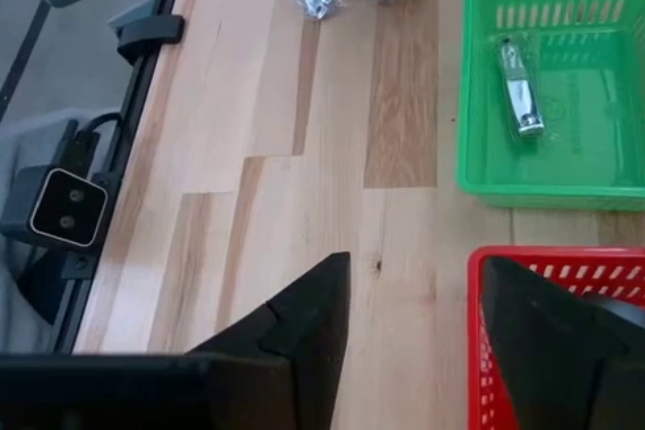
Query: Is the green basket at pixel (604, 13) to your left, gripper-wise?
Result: Nope.
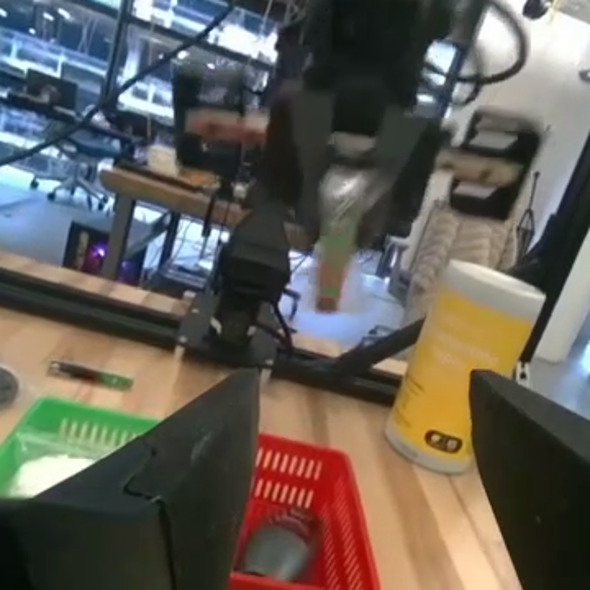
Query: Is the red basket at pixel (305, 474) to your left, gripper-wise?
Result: Yep.
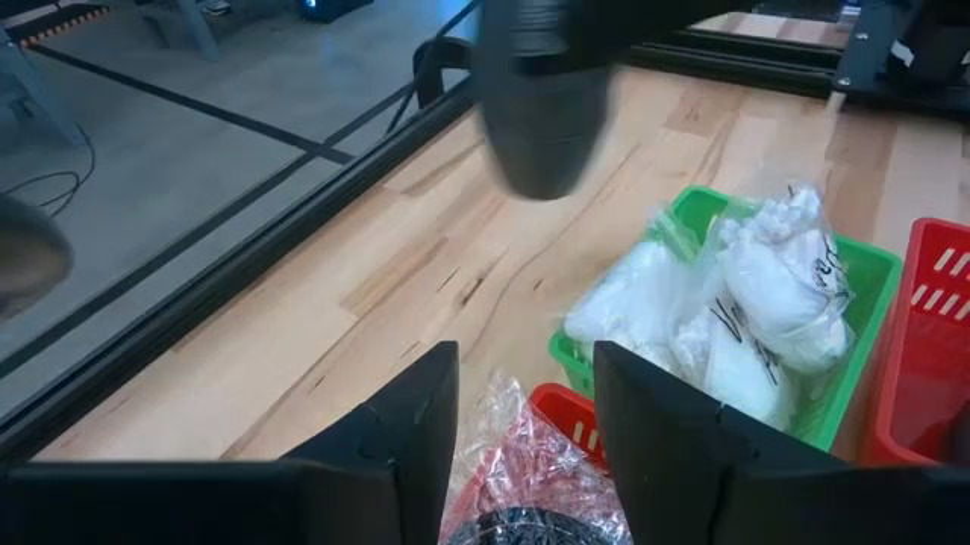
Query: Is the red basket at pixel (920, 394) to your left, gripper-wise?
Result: Nope.
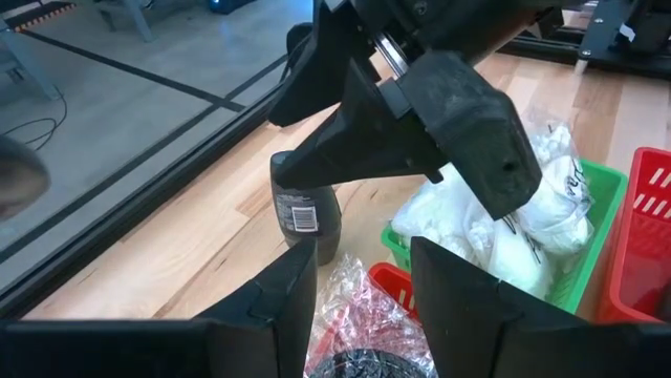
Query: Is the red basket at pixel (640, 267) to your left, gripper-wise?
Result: Nope.
